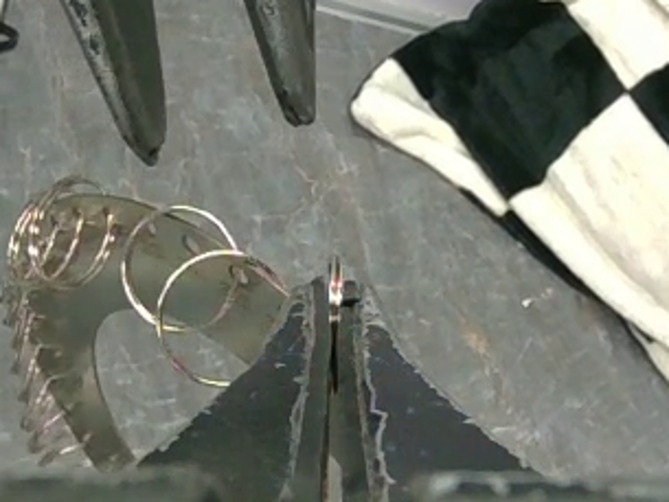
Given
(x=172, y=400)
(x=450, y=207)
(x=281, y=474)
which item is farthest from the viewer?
(x=450, y=207)

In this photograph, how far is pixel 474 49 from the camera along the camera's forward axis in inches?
27.59

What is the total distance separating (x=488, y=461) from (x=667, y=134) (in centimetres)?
56.1

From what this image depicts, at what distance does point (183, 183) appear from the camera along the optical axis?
24.05 inches

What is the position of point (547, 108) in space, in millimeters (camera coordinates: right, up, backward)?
(148, 99, -653)

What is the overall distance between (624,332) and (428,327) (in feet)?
0.518

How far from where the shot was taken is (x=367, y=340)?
0.118 m

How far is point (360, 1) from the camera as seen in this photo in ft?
2.559

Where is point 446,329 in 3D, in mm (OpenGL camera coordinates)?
(74, -51, -628)

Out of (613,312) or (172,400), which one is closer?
(172,400)

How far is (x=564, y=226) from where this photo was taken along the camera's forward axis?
0.661 meters

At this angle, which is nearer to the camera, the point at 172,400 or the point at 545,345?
the point at 172,400

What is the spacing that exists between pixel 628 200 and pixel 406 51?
0.205m

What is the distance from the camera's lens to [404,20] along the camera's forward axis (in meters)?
0.785

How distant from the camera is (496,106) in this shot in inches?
26.89

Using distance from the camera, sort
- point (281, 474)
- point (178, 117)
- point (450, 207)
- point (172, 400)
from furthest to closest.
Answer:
1. point (450, 207)
2. point (178, 117)
3. point (172, 400)
4. point (281, 474)

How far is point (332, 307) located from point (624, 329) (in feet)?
1.932

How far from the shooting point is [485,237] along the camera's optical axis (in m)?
0.680

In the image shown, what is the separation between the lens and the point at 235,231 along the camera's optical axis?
1.996ft

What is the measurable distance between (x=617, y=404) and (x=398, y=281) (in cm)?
17.3

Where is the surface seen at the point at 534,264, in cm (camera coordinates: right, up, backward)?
(14.4, -0.9, -68.3)
